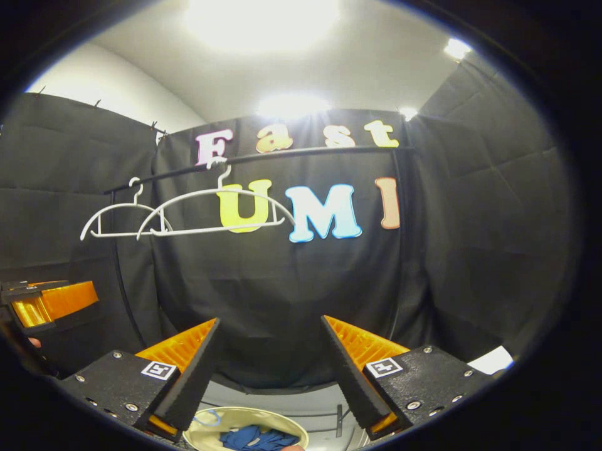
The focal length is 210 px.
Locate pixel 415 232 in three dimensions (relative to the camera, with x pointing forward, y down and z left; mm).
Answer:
(986, 36, -639)

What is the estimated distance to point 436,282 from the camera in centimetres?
80.9

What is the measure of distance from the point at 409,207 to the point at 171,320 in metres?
1.534

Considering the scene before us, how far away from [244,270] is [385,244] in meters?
0.718

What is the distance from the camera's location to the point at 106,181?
661mm

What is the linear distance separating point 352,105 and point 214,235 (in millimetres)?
2877

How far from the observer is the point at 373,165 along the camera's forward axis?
1010 millimetres

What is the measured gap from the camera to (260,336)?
85.5 cm

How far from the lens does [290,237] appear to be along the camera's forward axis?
3.077 feet

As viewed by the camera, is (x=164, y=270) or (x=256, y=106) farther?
(x=256, y=106)

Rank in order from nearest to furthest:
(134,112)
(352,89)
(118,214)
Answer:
1. (118,214)
2. (134,112)
3. (352,89)

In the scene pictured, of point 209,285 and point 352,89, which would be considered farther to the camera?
point 352,89

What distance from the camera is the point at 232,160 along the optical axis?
0.412 metres

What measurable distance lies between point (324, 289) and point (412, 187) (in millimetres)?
796

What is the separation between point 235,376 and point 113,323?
0.765 meters

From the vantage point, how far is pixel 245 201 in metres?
1.031

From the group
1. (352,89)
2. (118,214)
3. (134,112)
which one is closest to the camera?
(118,214)

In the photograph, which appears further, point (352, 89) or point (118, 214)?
point (352, 89)

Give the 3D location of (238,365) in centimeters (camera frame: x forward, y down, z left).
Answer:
(82.7, 89.6, 31.2)

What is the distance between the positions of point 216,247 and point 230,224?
0.523ft

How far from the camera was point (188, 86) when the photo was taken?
154.0 centimetres

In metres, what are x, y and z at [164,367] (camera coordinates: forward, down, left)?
(0.052, 0.073, 0.058)

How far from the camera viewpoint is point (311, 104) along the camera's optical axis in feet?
7.958
